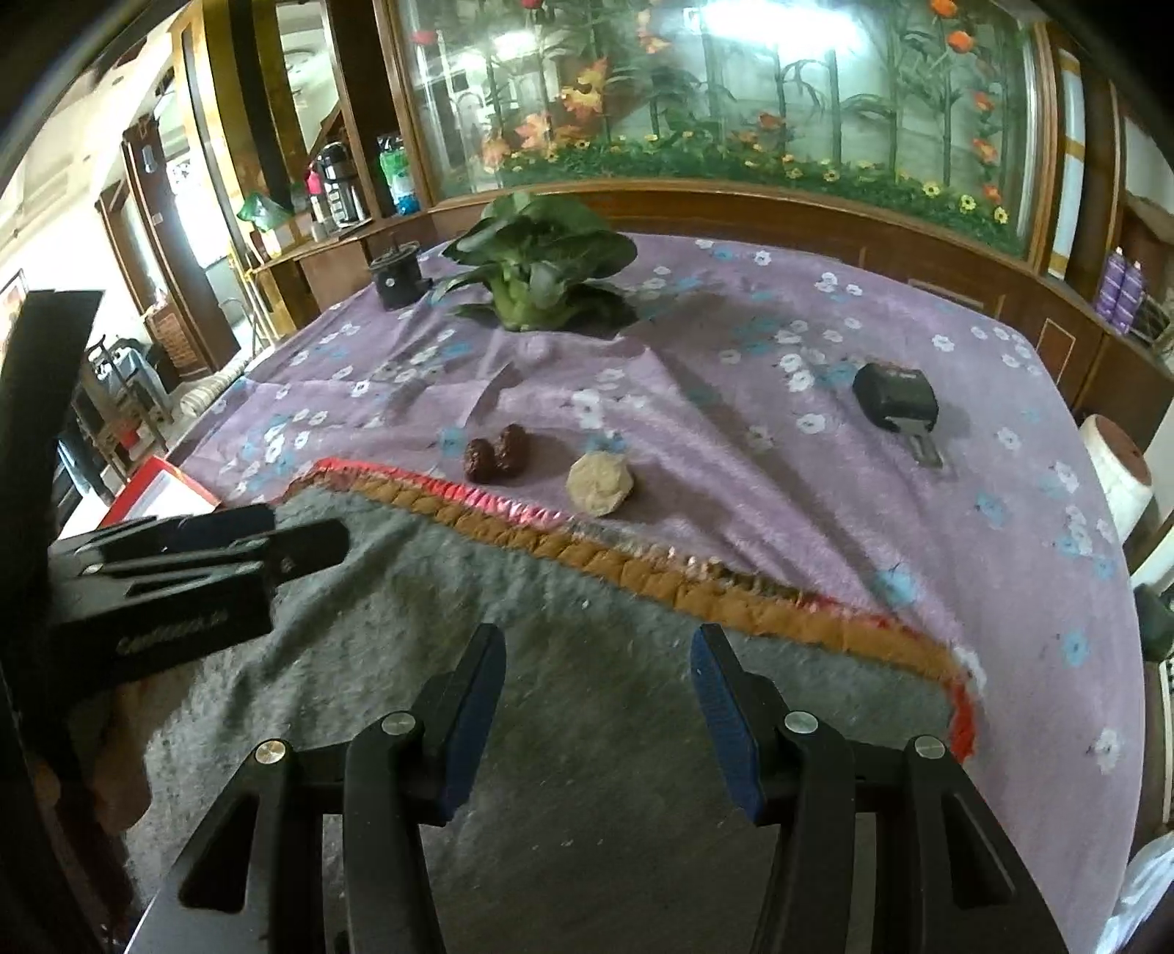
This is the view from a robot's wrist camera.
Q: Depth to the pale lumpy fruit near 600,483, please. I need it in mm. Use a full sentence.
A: The camera is separated from the pale lumpy fruit near 600,483 by 199 millimeters.
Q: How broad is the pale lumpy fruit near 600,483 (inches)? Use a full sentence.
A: The width across the pale lumpy fruit near 600,483 works out to 1.3 inches.
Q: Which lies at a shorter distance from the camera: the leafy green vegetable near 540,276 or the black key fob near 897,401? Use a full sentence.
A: When the leafy green vegetable near 540,276 and the black key fob near 897,401 are compared by distance to the camera, the closer is the black key fob.
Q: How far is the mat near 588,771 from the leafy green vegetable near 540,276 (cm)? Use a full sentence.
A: In the real scene, the mat near 588,771 and the leafy green vegetable near 540,276 are separated by 29.1 centimeters, point to point.
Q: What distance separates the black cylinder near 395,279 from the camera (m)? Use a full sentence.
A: In camera coordinates, the black cylinder near 395,279 has a depth of 0.423 meters.
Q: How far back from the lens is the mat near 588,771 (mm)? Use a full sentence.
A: The range from the camera to the mat near 588,771 is 140 millimeters.
